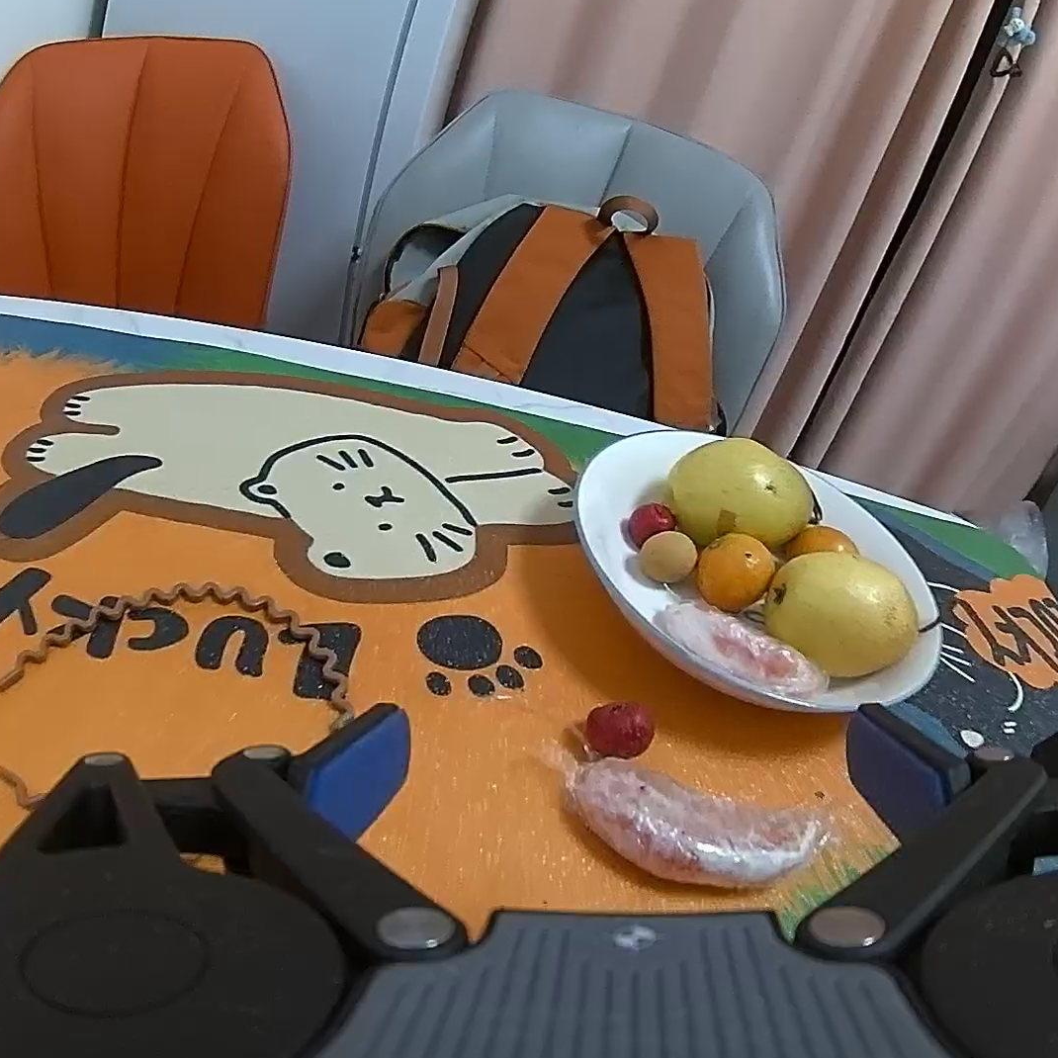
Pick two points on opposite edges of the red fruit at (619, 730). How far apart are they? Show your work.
Actual size: about 2.7 cm
Opposite edges: (584, 730), (654, 730)
Apparent size = 654 - 584 = 70 px
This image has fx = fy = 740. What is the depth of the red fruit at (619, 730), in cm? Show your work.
Depth = focal length * actual size / apparent size = 740 * 2.7 / 70 = 28.5 cm
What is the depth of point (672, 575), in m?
0.37
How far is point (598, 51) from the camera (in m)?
1.22
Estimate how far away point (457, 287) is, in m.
0.68
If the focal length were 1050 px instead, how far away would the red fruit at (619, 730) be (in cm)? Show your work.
Depth = focal length * actual size / apparent size = 1050 * 2.7 / 70 = 40.5 cm
